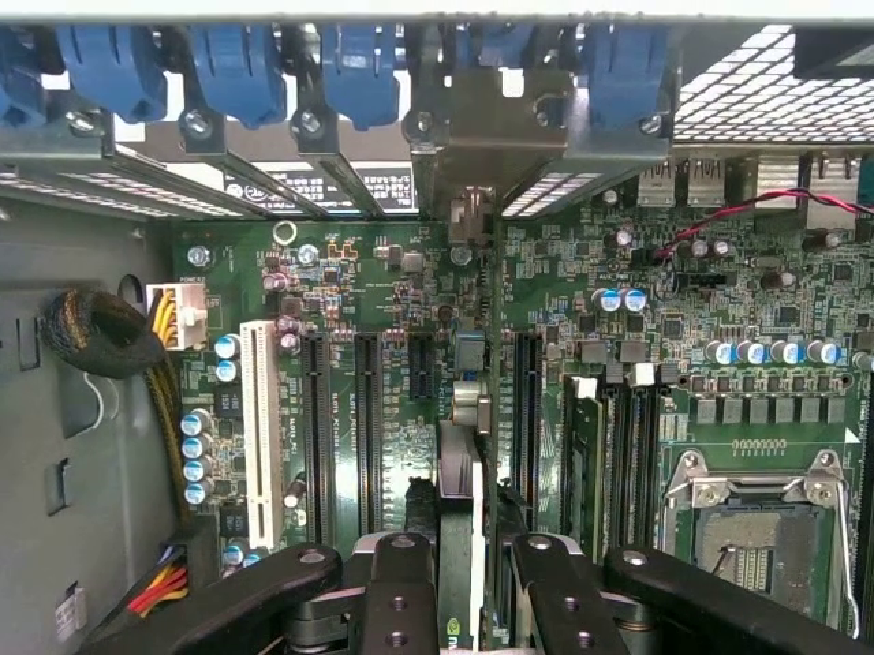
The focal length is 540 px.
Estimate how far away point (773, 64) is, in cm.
10.3
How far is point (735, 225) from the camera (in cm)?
20.5
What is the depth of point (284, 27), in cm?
8.5
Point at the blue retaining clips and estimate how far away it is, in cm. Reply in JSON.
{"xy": [247, 67], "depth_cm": 8.2}
